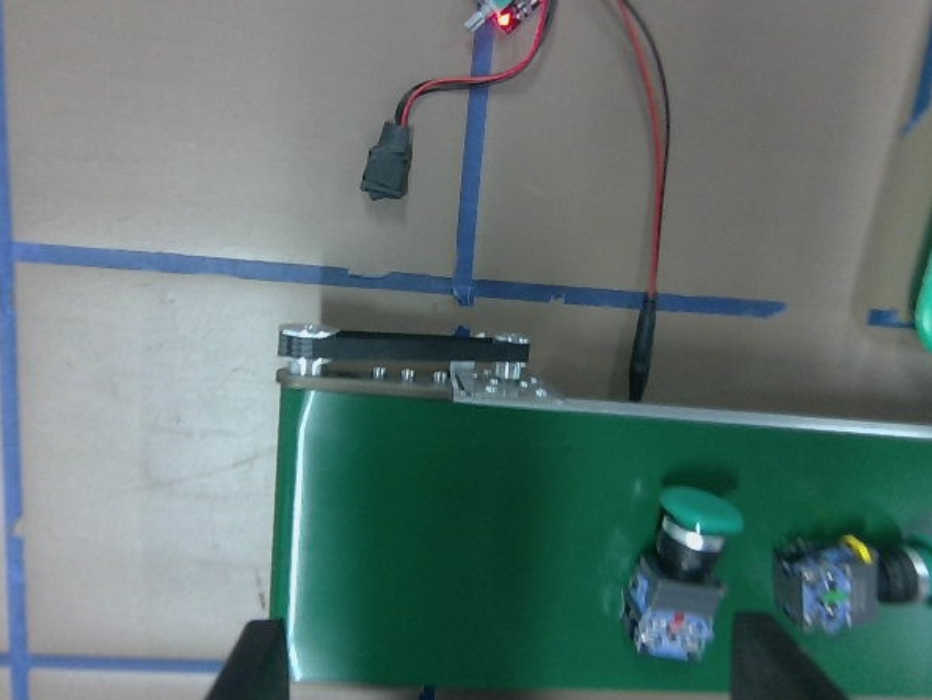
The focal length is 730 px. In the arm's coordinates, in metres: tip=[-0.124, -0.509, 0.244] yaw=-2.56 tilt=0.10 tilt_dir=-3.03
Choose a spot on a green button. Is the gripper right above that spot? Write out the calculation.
Green button: pixel (695, 509)
Where the gripper would land: (440, 434)
Offset right in the picture ~ 0.118 m
Offset up in the picture ~ -0.038 m
Picture right, in the arm's axes = (cos(yaw), sin(yaw)) = (cos(-2.56), sin(-2.56)) = (-0.836, -0.549)
Picture up, in the arm's axes = (-sin(yaw), cos(yaw)) = (0.549, -0.836)
Move = offset right * picture right + offset up * picture up = 0.118 * (-0.836, -0.549) + (-0.038) * (0.549, -0.836) = (-0.120, -0.033) m
Goal = tip + move = (-0.124, -0.509) + (-0.120, -0.033) = (-0.244, -0.542) m
Distance to move = sqrt((-0.120)**2 + (-0.033)**2) = 0.124 m
Lined up (within 0.02 m)? 0.124 >= 0.02, so no
